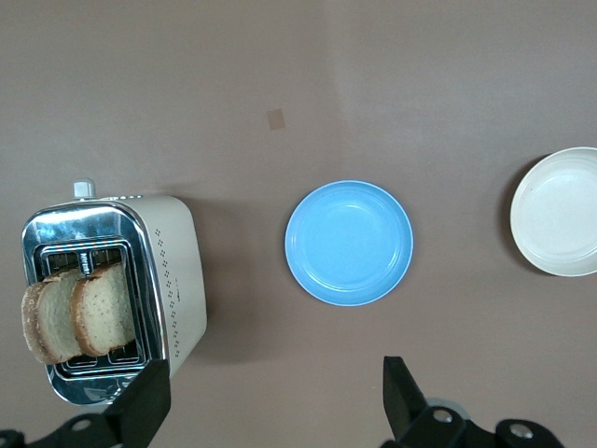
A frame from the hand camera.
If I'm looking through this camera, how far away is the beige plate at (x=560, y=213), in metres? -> Looking through the camera, the beige plate at (x=560, y=213) is about 0.559m away.
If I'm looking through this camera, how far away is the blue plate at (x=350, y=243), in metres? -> Looking through the camera, the blue plate at (x=350, y=243) is about 0.579m away.
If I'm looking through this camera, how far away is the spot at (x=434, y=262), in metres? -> Looking through the camera, the spot at (x=434, y=262) is about 0.589m away.
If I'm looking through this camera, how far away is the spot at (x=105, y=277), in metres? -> Looking through the camera, the spot at (x=105, y=277) is about 0.415m away.
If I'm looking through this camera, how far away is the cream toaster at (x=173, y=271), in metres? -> Looking through the camera, the cream toaster at (x=173, y=271) is about 0.469m away.
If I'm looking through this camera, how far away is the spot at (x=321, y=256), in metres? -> Looking through the camera, the spot at (x=321, y=256) is about 0.582m away.
